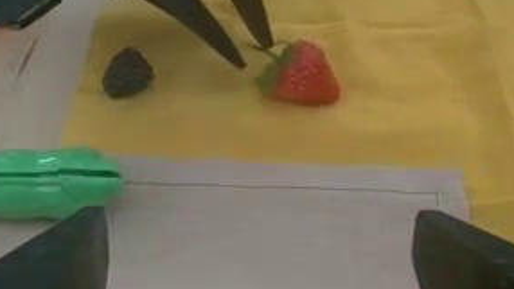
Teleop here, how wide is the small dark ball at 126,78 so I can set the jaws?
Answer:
0.027 m
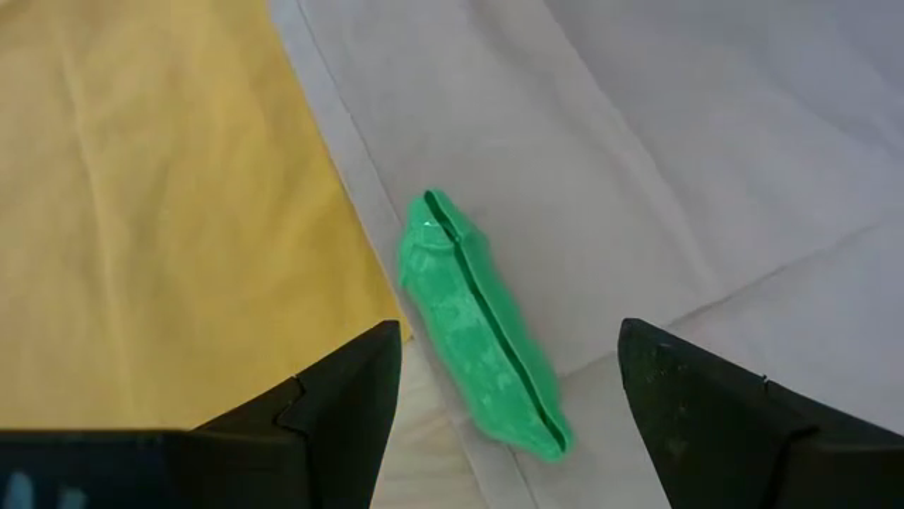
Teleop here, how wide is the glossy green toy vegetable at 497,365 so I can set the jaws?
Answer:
0.030 m
